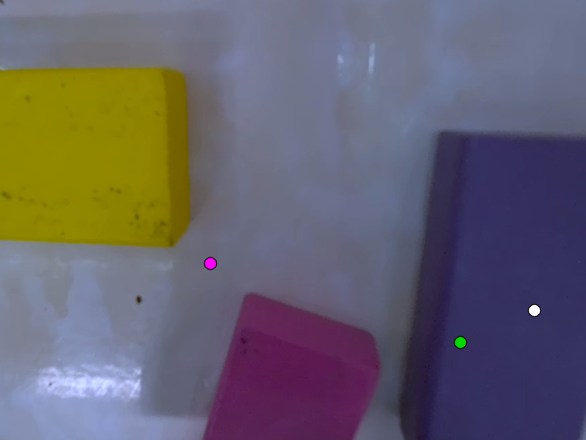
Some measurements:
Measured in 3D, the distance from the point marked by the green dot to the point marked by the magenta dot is 5.3 cm.
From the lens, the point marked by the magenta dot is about 10.2 cm away.
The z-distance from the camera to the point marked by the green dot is 8.8 cm.
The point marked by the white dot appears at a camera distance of 8.8 cm.
